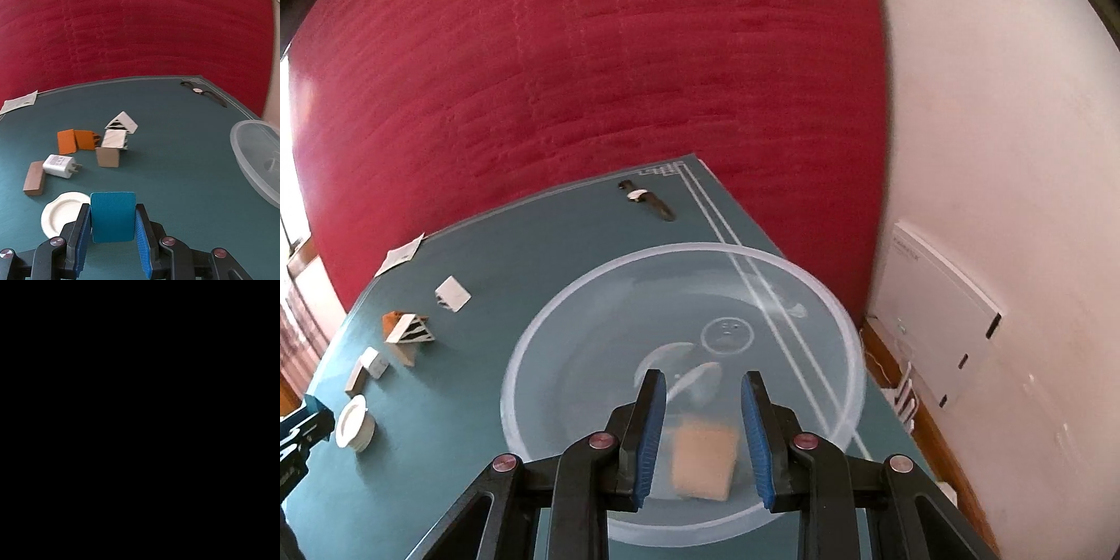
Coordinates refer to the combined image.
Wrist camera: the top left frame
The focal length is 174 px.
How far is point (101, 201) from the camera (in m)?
0.11
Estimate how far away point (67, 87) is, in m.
0.55
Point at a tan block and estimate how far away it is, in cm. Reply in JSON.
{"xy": [107, 157], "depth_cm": 24.2}
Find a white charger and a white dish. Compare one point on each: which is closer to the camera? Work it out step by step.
White charger: at (60, 166), depth ~ 23.5 cm
White dish: at (63, 213), depth ~ 18.5 cm
Comparison: 18.5 < 23.5
Closer: white dish
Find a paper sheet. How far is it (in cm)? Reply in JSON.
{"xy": [17, 102], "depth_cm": 49.4}
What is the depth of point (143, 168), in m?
0.25
